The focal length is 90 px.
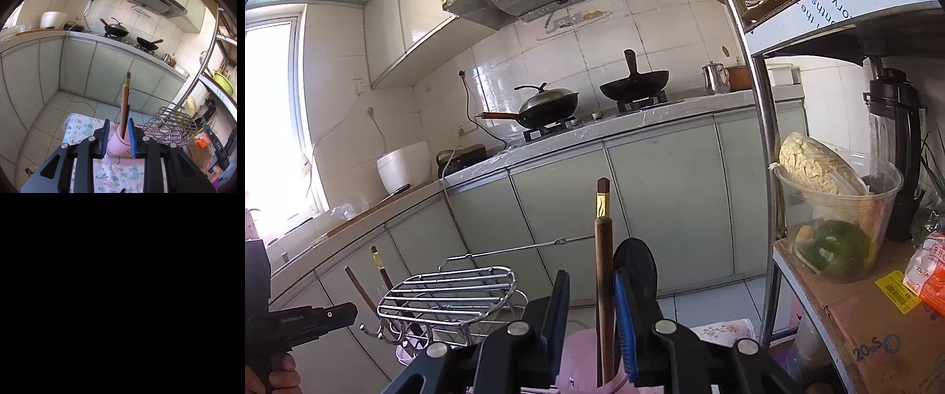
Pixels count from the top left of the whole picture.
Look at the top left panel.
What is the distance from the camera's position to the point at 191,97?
51.8 centimetres

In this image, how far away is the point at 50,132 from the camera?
2.026ft

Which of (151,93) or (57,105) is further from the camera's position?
(151,93)

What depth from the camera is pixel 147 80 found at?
3.229 ft

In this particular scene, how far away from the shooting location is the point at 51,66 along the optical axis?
0.69 metres

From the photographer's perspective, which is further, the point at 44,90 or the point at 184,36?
the point at 184,36

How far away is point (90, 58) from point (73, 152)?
3.036 feet

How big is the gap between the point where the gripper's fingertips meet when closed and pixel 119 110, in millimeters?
1088

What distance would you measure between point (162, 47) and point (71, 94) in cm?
155.5

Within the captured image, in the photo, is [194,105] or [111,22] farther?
[111,22]

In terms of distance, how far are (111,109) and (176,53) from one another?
1.42 meters

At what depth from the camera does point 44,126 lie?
0.62 metres

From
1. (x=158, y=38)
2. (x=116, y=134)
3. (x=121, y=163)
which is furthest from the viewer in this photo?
(x=158, y=38)

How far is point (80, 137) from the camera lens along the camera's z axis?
0.943ft

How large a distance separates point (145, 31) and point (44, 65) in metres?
1.39

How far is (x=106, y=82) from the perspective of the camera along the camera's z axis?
100.7 centimetres

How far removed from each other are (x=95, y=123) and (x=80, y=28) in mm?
1144

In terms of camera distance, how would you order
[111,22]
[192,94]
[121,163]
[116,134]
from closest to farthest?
[116,134]
[121,163]
[192,94]
[111,22]

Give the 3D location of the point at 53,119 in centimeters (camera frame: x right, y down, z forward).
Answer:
(-65.9, 21.9, 72.5)

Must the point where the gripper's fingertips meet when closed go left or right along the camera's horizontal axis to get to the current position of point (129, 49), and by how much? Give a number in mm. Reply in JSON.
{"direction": "right", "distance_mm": 102}

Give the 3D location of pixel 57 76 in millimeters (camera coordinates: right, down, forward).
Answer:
(-721, -254, 871)

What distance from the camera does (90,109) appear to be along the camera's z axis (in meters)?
1.05

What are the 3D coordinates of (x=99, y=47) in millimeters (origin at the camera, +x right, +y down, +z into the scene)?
(-185, -484, 770)

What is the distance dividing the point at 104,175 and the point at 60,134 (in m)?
0.66

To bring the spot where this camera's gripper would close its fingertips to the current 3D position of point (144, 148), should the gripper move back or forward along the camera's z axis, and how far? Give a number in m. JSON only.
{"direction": "back", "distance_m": 0.061}

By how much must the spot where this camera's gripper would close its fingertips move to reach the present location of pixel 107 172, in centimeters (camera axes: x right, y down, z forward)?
(-3.6, 20.8, 9.4)

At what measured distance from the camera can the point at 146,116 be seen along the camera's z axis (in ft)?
4.33
